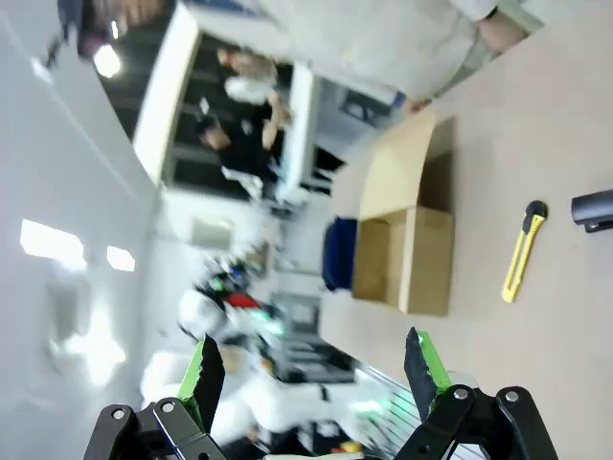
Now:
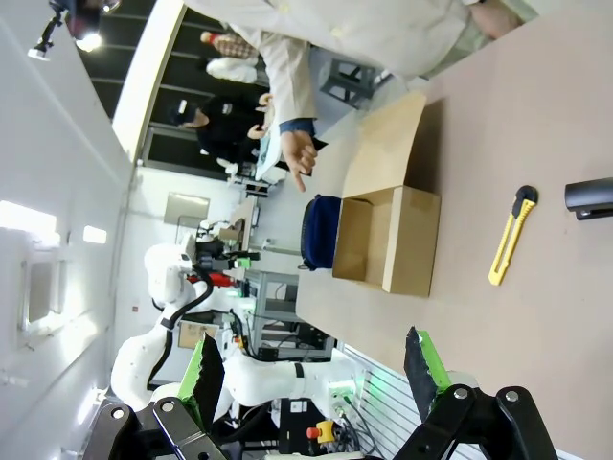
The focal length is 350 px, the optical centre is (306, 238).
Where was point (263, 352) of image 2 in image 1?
[291, 375]
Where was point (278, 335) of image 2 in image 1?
[306, 359]
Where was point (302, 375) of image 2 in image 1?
[327, 397]
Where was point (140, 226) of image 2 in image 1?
[166, 250]
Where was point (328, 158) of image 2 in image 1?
[346, 179]
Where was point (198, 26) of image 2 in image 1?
[217, 50]
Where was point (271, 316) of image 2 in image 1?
[298, 339]
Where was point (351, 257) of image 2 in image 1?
[369, 278]
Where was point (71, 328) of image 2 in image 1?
[98, 353]
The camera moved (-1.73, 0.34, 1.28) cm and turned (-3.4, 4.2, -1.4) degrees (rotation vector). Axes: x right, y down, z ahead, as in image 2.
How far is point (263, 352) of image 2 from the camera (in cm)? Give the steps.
Same point in image 1: (291, 375)
Lens distortion: too large to triangulate
Depth by eye ≈ 247.3 cm
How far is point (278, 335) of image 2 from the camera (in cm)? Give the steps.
Same point in image 1: (306, 359)
Lens distortion: small
With the camera's turn undone = (306, 359) rotated by (3.4, -4.2, 1.4) degrees = (278, 336)
Parallax in y = 336 - 335 = 1 px, too small to triangulate
Depth by eye ≈ 291.9 cm
